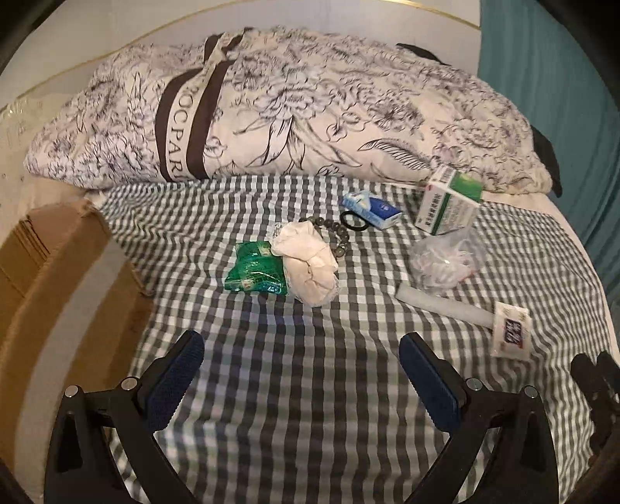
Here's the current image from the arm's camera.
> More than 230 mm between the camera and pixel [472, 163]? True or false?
True.
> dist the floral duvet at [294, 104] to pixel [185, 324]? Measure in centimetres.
37.2 cm.
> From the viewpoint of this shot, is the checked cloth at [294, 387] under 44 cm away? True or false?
True.
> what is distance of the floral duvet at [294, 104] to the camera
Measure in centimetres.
34.0 cm.
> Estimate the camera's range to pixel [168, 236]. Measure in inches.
12.2 in.
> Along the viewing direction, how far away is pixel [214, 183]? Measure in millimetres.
375 mm.
